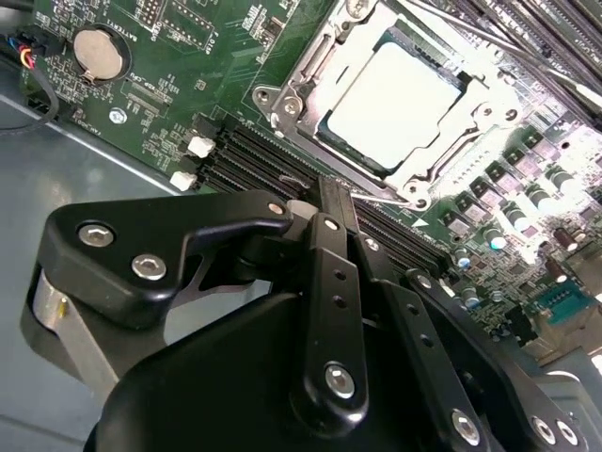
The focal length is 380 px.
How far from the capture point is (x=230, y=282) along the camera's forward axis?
10.8 centimetres

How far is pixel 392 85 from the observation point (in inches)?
5.91

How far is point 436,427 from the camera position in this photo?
0.205ft

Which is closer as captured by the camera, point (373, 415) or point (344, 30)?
point (373, 415)

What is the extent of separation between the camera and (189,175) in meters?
0.17

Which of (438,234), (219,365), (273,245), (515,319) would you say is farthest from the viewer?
(515,319)

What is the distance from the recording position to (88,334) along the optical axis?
0.218 ft

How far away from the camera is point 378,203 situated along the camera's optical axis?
19.2cm

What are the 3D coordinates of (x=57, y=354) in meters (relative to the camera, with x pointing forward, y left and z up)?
(0.079, 0.052, -0.028)

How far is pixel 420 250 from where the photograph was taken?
204 millimetres

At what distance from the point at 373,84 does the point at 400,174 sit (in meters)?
0.04

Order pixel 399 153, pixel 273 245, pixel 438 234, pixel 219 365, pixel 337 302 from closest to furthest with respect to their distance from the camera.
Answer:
pixel 219 365
pixel 337 302
pixel 273 245
pixel 399 153
pixel 438 234

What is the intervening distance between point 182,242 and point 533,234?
18.8 cm

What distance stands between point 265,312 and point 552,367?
205 mm

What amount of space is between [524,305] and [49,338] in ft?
0.80

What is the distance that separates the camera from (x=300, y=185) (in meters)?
0.19

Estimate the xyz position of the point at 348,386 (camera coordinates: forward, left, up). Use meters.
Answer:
(0.063, -0.008, -0.027)

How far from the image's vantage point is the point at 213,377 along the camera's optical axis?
0.200ft

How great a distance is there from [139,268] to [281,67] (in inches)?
4.61

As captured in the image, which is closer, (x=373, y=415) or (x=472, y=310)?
(x=373, y=415)

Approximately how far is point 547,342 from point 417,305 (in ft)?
0.54

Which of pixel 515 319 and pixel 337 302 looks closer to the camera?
pixel 337 302

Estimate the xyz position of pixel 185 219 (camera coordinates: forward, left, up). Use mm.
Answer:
(89, 27, 1)
